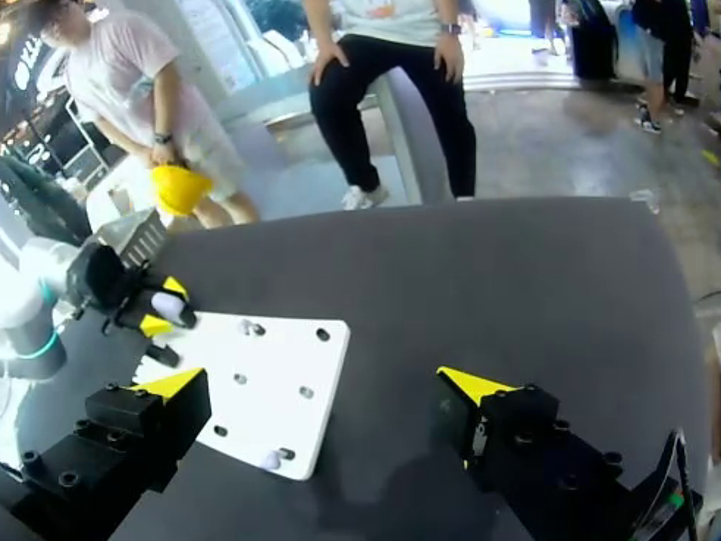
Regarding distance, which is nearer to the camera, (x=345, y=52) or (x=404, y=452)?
(x=404, y=452)

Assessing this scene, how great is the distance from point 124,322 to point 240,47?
2.967 metres

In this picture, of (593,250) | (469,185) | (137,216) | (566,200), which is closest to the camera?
(593,250)

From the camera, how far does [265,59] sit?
2.484m

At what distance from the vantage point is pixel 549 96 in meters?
1.836

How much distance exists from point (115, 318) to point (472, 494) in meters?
0.464

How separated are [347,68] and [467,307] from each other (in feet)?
2.763

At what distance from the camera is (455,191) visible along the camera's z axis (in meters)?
1.292

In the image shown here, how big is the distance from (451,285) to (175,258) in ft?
1.611

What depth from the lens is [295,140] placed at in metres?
2.405

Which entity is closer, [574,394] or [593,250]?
[574,394]

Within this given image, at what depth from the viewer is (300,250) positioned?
0.412 meters

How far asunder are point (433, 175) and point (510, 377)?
126.5 centimetres

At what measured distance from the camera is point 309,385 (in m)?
0.271

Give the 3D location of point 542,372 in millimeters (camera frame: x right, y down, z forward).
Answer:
(151, 84, 215)

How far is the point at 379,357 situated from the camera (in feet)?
0.910

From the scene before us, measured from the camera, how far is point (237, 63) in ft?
7.241

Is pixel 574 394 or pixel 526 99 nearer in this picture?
pixel 574 394

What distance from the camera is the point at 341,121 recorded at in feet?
2.981

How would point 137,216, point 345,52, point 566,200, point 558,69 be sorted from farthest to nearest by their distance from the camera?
point 558,69, point 345,52, point 137,216, point 566,200

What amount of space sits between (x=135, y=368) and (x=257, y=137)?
6.222 feet

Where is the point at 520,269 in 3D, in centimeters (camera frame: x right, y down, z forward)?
(16.2, 0.0, 28.5)

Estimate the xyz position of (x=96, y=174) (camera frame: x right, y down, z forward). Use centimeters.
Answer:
(-448.6, -165.3, 369.6)
